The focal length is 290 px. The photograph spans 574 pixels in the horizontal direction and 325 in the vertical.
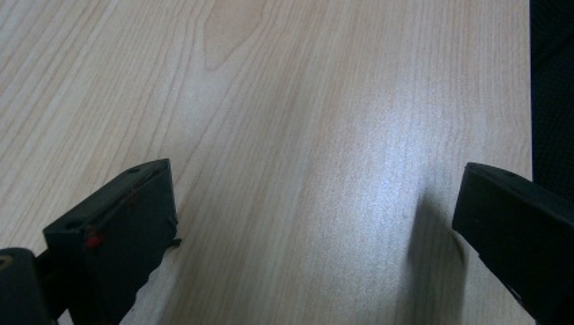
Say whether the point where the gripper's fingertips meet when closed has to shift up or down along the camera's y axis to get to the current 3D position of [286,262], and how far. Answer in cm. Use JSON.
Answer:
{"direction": "down", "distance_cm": 2.5}

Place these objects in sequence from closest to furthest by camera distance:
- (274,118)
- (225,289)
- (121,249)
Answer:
(121,249) < (225,289) < (274,118)

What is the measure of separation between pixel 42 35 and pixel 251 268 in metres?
0.130

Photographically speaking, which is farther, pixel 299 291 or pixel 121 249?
pixel 299 291

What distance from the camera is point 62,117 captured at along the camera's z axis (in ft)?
0.362

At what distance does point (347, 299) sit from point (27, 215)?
0.357 ft

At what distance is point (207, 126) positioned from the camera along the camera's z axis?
0.110 m

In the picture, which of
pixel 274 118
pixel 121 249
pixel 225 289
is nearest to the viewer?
pixel 121 249

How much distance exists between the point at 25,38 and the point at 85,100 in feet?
0.144

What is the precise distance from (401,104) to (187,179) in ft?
0.282

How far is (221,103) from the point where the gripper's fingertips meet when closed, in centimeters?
4.6

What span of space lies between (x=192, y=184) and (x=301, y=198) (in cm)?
3.8

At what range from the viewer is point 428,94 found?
118mm

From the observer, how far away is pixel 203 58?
0.121 metres

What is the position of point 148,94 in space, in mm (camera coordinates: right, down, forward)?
(-54, -27, 115)

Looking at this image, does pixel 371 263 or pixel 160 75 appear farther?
pixel 160 75

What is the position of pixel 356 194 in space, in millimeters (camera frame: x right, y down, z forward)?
(24, 11, 103)

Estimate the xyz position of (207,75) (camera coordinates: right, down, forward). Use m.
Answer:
(-0.032, -0.035, 0.118)

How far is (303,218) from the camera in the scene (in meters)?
0.100

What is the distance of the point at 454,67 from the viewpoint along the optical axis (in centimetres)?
12.3

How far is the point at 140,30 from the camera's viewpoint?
0.125 meters

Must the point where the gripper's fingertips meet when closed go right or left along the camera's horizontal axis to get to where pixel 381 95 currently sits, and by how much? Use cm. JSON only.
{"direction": "right", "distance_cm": 2.8}

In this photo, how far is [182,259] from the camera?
9.4 cm

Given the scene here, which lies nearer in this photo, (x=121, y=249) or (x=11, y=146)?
(x=121, y=249)

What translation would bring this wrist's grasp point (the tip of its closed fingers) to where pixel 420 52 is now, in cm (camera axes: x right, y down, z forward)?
(4.7, -5.5, 1.1)

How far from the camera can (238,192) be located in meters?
0.102

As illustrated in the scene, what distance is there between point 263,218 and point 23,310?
0.063 meters
